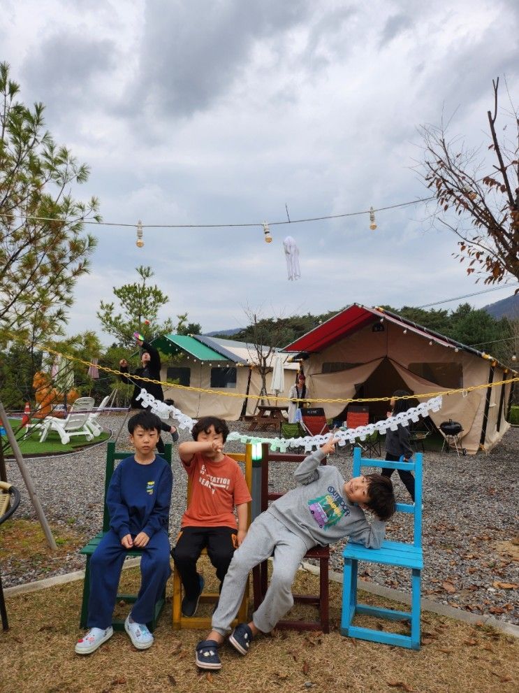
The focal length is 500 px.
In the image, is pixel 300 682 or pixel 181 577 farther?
pixel 181 577

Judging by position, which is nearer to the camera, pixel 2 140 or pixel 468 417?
pixel 2 140

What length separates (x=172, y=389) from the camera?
1728 centimetres

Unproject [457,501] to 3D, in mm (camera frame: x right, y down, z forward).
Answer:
(2387, 1873, 6090)

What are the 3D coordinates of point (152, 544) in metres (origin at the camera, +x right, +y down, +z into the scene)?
(-0.57, 1.06, 2.70)

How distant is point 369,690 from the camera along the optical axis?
2.24 metres

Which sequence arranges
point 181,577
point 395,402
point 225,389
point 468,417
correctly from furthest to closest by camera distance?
point 225,389, point 468,417, point 395,402, point 181,577

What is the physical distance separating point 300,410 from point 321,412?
1.38 feet

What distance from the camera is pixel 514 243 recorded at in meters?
4.09

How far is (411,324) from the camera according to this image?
10.2 m

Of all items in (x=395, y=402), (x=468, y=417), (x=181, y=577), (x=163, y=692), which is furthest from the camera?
(x=468, y=417)

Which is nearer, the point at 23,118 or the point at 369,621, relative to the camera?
the point at 369,621

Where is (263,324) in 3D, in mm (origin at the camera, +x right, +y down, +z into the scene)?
(222, -1147, 26703)

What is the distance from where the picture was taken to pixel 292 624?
2.77 metres

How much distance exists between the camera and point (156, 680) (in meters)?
2.27

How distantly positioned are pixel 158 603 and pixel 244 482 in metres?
0.84

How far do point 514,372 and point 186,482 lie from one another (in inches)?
357

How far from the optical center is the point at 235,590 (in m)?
2.58

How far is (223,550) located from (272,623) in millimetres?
430

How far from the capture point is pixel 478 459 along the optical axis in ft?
30.8

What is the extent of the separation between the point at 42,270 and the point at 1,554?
91.0 inches

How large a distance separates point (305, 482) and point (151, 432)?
0.94 metres

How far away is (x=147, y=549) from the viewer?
2.67 m
